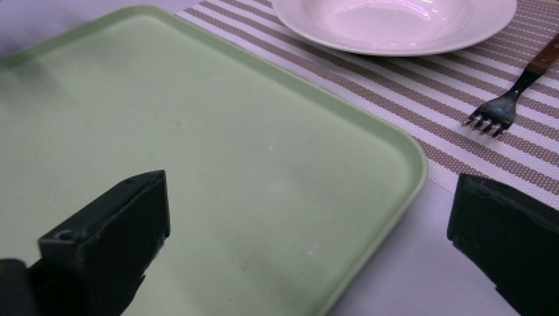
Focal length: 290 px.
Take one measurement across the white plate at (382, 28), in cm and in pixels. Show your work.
Physical span: about 15.8 cm
Edges: (290, 28), (502, 28)
Span in the image = 502 - 290 = 212 px
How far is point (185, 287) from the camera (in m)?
0.148
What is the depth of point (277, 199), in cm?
17.4
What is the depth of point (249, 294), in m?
0.143
